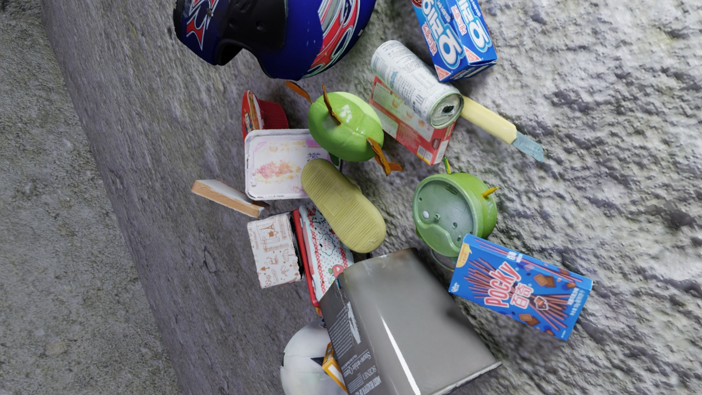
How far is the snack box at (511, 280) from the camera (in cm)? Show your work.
Edge pixels: (457, 259), (581, 311)
Actual size parallel to the image plane ≈ 16.8 cm
Size in the image = √((581 − 457)² + (311 − 259)²) = 134 px
Focal length ≈ 500 px
Distance from the camera = focal length × actual size / size in the image = 500 × 16.8 / 134 = 62.7 cm
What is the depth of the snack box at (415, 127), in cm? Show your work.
Edge pixels: (368, 99), (447, 147)
Actual size parallel to the image plane ≈ 13.6 cm
Size in the image = √((447 − 368)² + (147 − 99)²) = 92 px
Distance from the camera = focal length × actual size / size in the image = 500 × 13.6 / 92 = 73.9 cm
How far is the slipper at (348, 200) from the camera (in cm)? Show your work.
Edge pixels: (305, 164), (377, 247)
Actual size parallel to the image plane ≈ 19.2 cm
Size in the image = √((377 − 305)² + (247 − 164)²) = 110 px
Distance from the camera = focal length × actual size / size in the image = 500 × 19.2 / 110 = 87.3 cm
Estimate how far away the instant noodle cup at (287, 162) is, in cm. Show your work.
Edge pixels: (244, 161), (331, 161)
Actual size parallel to the image plane ≈ 15.9 cm
Size in the image = 331 − 244 = 87 px
Distance from the camera = focal length × actual size / size in the image = 500 × 15.9 / 87 = 91.4 cm
